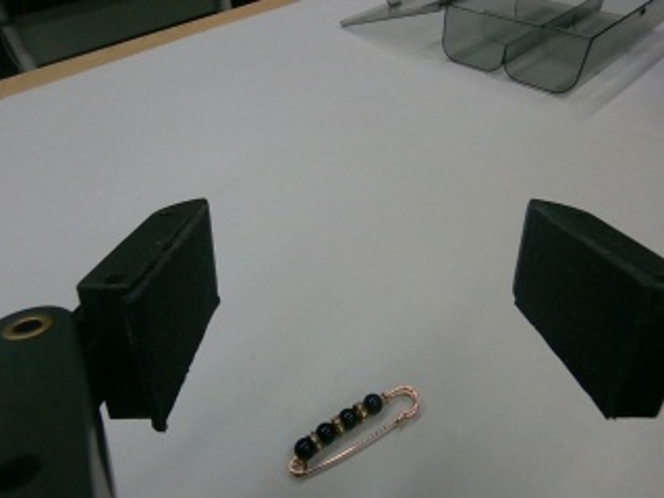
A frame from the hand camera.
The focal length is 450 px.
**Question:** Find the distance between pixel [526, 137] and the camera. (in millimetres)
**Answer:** 307 millimetres.

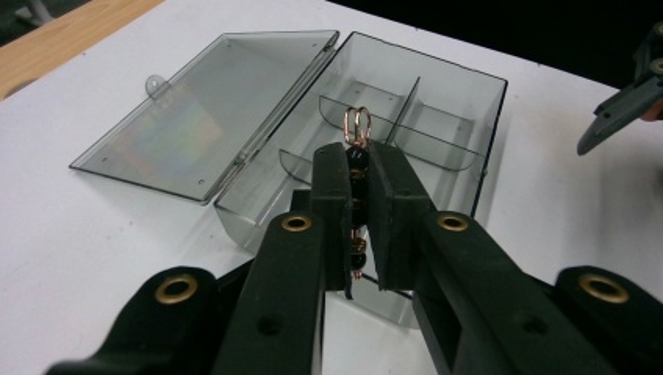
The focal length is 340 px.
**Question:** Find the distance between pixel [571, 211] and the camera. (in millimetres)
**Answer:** 237 millimetres.

